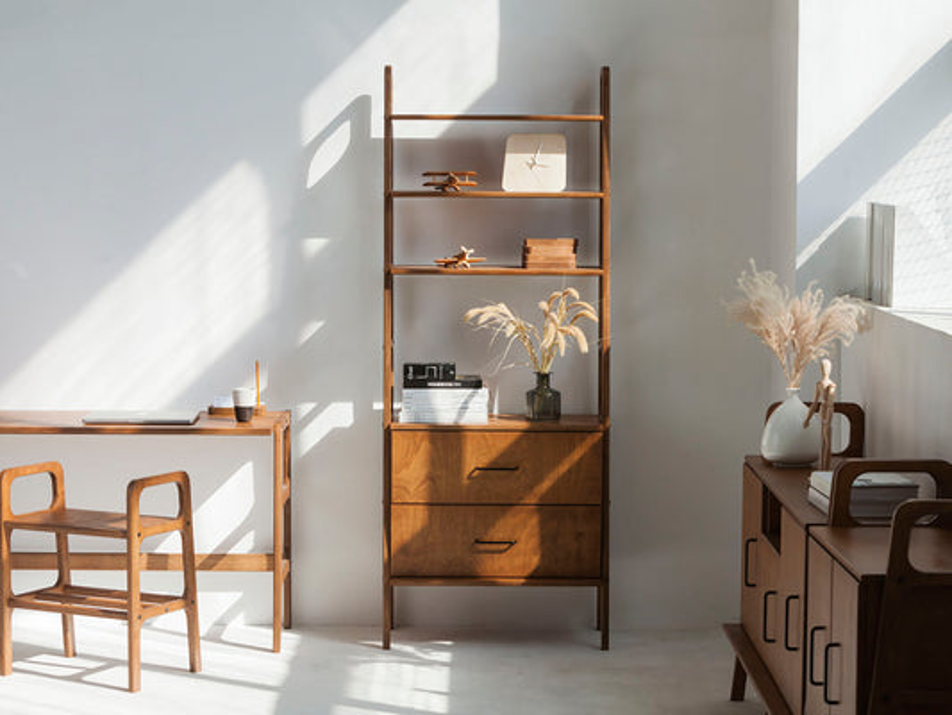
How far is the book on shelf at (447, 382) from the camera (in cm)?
419.5
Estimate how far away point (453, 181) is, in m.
4.180
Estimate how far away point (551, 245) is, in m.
4.152
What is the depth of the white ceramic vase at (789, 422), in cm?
335.5
